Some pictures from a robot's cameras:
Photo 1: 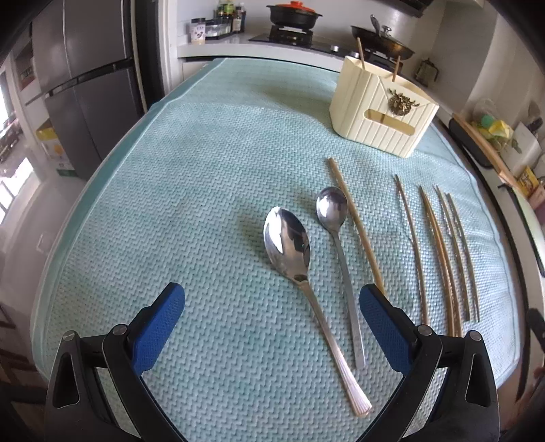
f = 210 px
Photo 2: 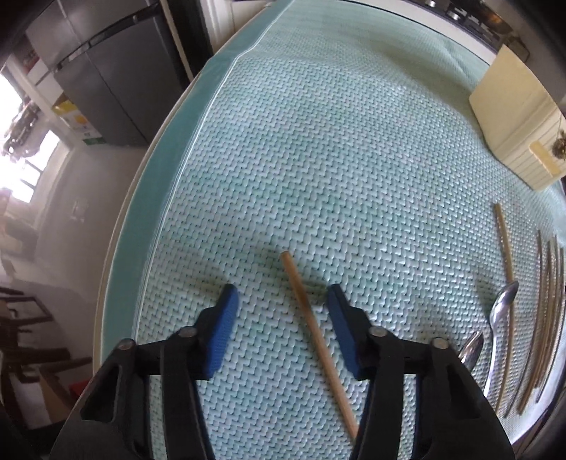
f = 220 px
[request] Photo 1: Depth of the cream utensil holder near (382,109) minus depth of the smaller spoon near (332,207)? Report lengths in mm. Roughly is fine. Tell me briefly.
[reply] 46 mm farther.
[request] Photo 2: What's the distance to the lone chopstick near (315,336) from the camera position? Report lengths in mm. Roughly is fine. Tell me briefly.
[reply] 106 mm, roughly.
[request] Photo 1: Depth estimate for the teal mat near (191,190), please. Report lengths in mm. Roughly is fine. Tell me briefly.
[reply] 220 mm or so.
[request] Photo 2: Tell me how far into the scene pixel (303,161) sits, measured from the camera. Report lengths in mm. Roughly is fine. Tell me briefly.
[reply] Approximately 133 mm.
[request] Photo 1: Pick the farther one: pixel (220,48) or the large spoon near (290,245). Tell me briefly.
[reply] I think pixel (220,48).
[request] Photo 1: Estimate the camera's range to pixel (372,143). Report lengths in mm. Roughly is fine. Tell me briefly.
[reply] It's 311 mm away.
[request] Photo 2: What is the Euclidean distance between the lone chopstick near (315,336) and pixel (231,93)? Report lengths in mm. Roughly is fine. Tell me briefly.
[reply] Around 187 mm, point to point.
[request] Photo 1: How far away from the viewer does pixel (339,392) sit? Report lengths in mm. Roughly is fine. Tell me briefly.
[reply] Maybe 125 mm.
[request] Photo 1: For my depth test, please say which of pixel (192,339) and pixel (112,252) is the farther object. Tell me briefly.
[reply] Pixel (112,252) is farther.
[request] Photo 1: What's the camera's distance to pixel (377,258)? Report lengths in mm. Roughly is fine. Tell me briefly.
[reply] Maybe 199 mm.
